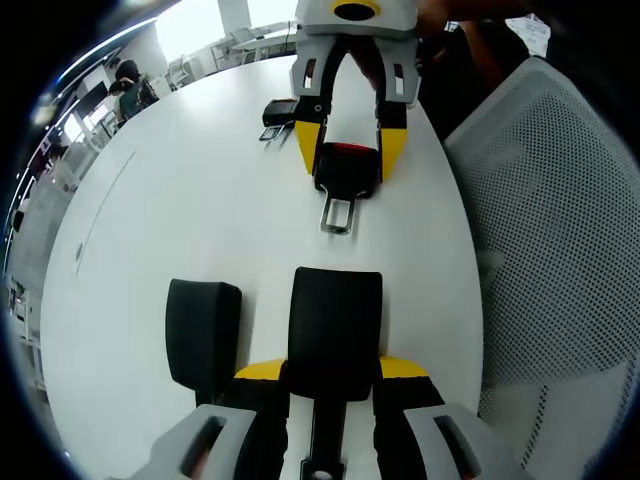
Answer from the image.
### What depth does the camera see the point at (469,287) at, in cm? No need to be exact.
14

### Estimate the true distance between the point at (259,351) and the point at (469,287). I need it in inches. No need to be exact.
6

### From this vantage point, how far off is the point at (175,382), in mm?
111

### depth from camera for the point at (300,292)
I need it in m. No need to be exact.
0.11

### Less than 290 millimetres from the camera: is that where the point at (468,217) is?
yes

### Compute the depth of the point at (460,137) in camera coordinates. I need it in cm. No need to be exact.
18

